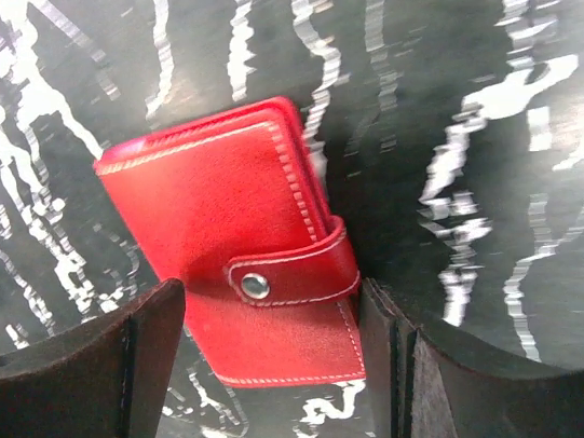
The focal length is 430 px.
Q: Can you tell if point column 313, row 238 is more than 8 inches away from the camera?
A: No
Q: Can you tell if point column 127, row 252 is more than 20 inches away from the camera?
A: No
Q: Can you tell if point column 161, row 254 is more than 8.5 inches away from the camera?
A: No
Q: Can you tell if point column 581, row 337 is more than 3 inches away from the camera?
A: Yes
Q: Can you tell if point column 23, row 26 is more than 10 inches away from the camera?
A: No
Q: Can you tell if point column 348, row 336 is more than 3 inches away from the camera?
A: Yes
